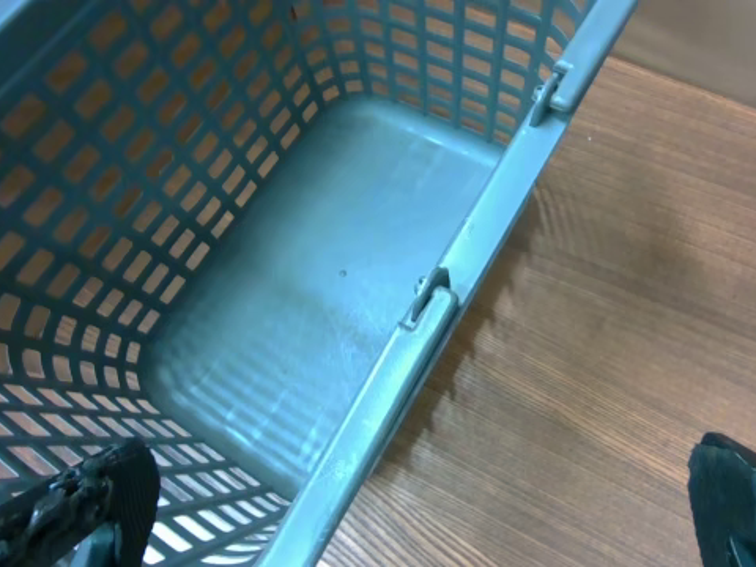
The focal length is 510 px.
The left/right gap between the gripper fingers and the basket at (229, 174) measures 17.3 centimetres to the left.
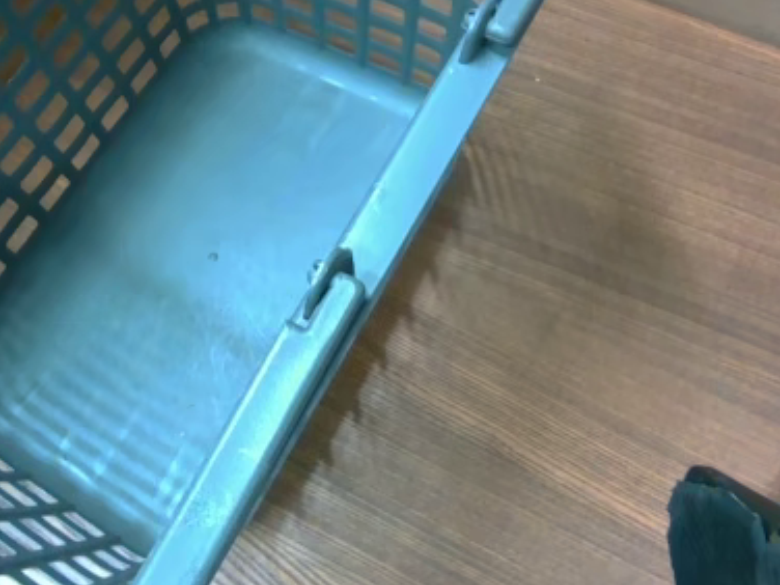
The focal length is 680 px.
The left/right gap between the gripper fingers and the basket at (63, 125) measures 17.0 centimetres to the left.
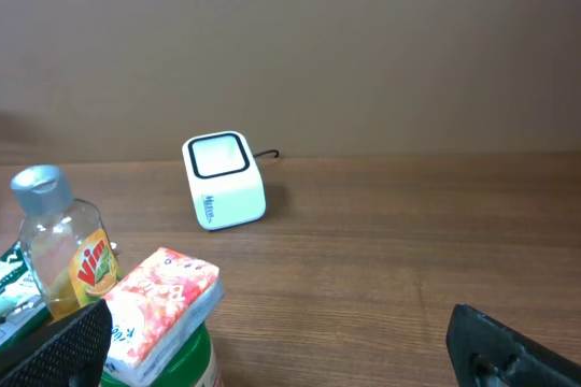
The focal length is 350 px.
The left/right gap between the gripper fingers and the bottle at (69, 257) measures 14.7 centimetres to the left.
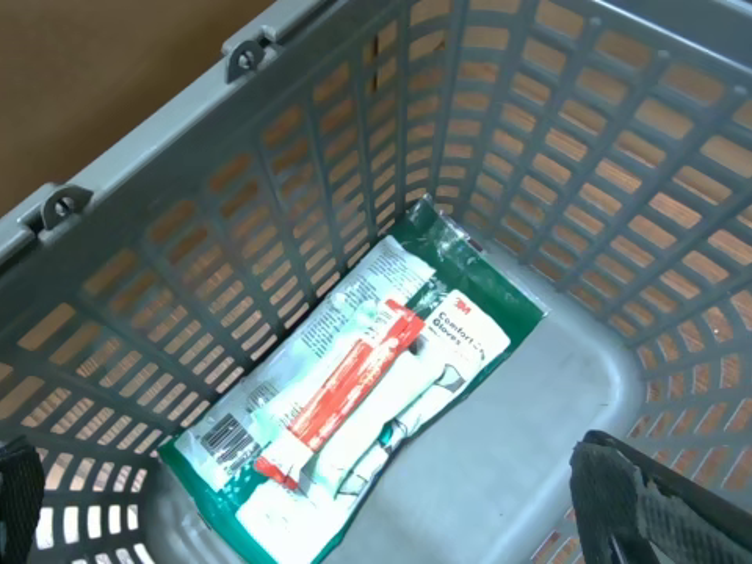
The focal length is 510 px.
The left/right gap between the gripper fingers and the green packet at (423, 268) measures 9.3 centimetres to the right.
